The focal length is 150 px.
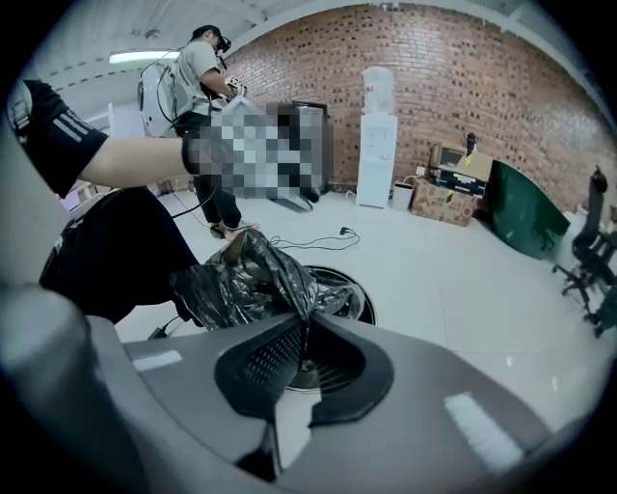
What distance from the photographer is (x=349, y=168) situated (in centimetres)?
162.8

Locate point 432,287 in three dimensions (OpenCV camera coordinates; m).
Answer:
(0.602, 0.220, 0.565)

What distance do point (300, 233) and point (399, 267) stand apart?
26.37 inches

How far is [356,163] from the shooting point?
1.562m

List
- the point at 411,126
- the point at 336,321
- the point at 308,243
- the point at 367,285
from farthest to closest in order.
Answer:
the point at 411,126, the point at 308,243, the point at 367,285, the point at 336,321

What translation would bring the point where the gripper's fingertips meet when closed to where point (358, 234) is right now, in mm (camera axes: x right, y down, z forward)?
(351, -101, 872)

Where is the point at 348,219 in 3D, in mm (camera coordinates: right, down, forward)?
(333, -186, 1182)

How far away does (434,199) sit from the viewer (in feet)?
3.417

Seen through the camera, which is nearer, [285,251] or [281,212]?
[285,251]

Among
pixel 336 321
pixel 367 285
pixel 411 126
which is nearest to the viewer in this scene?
pixel 336 321

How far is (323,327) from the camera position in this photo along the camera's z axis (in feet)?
0.280

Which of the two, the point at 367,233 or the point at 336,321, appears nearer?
the point at 336,321

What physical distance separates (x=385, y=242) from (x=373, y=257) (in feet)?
0.612

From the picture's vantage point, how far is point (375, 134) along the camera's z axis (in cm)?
99.6

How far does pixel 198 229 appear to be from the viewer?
4.030 feet

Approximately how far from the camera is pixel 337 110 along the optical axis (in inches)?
50.66

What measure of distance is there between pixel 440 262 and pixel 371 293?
519mm

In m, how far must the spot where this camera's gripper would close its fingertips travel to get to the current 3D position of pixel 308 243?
0.829

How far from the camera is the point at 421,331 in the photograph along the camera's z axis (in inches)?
16.30

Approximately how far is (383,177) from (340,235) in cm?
73.3

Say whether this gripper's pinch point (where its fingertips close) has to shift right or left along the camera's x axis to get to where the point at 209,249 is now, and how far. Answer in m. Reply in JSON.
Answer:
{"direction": "left", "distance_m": 0.713}

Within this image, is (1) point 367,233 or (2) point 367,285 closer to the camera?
(2) point 367,285

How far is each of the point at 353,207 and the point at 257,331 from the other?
1.437 metres

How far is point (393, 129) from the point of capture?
90.7 centimetres

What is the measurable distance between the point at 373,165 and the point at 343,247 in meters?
0.850

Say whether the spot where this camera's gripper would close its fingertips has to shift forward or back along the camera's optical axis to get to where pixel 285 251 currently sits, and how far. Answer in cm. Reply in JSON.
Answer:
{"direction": "forward", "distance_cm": 77.4}

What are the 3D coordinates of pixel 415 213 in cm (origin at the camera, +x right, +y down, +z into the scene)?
(101.6, -26.8, 119.5)
